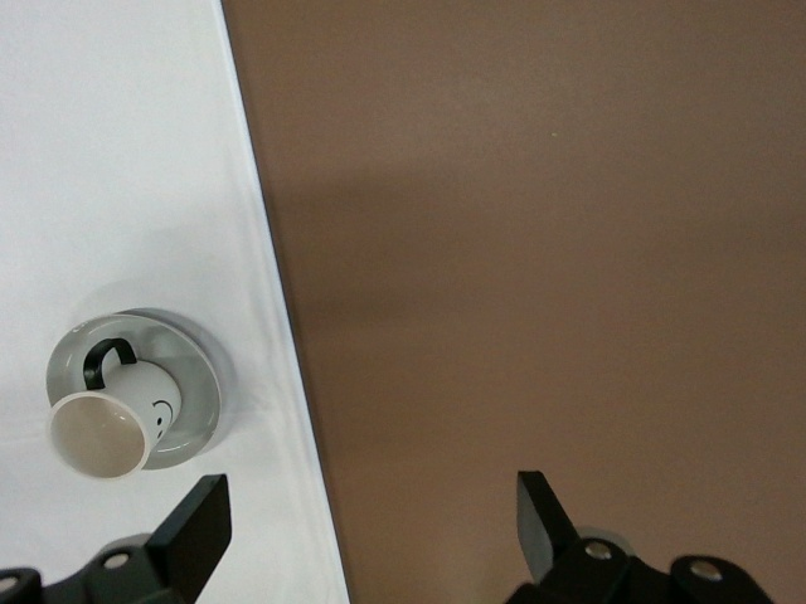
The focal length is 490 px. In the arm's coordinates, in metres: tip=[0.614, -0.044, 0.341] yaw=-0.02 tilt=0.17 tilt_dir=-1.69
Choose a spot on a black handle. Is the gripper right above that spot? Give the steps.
Black handle: pixel (93, 380)
Where the gripper would land: (397, 268)
Offset right in the picture ≈ -0.279 m
Offset up in the picture ≈ -0.086 m
Picture right, in the arm's axes = (cos(yaw), sin(yaw)) = (cos(-0.02), sin(-0.02)) = (1.000, -0.020)
Picture up, in the arm's axes = (-sin(yaw), cos(yaw)) = (0.020, 1.000)
Move = offset right × picture right + offset up × picture up = -0.279 × (1.000, -0.020) + (-0.086) × (0.020, 1.000) = (-0.281, -0.080) m
New position = tip + move = (0.614, -0.044) + (-0.281, -0.080) = (0.333, -0.124) m
Distance to move = √((-0.281)² + (-0.080)²) = 0.292 m
Lined up (within 0.02 m)? 0.292 ≥ 0.02, so no
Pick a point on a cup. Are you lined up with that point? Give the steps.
Cup: pixel (105, 428)
Where the gripper would land: (397, 268)
Offset right in the picture ≈ -0.290 m
Offset up in the picture ≈ -0.146 m
Picture right, in the arm's axes = (cos(yaw), sin(yaw)) = (cos(-0.02), sin(-0.02)) = (1.000, -0.020)
Picture up, in the arm's axes = (-sin(yaw), cos(yaw)) = (0.020, 1.000)
Move = offset right × picture right + offset up × picture up = -0.290 × (1.000, -0.020) + (-0.146) × (0.020, 1.000) = (-0.293, -0.140) m
New position = tip + move = (0.614, -0.044) + (-0.293, -0.140) = (0.321, -0.184) m
Distance to move = √((-0.293)² + (-0.140)²) = 0.325 m
Lined up (within 0.02 m)? 0.325 ≥ 0.02, so no
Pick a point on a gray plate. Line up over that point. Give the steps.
Gray plate: pixel (158, 342)
Where the gripper would land: (397, 268)
Offset right in the picture ≈ -0.254 m
Offset up in the picture ≈ -0.076 m
Picture right, in the arm's axes = (cos(yaw), sin(yaw)) = (cos(-0.02), sin(-0.02)) = (1.000, -0.020)
Picture up, in the arm's axes = (-sin(yaw), cos(yaw)) = (0.020, 1.000)
Move = offset right × picture right + offset up × picture up = -0.254 × (1.000, -0.020) + (-0.076) × (0.020, 1.000) = (-0.256, -0.071) m
New position = tip + move = (0.614, -0.044) + (-0.256, -0.071) = (0.358, -0.115) m
Distance to move = √((-0.256)² + (-0.071)²) = 0.266 m
Already lined up (within 0.02 m)? 0.266 ≥ 0.02, so no
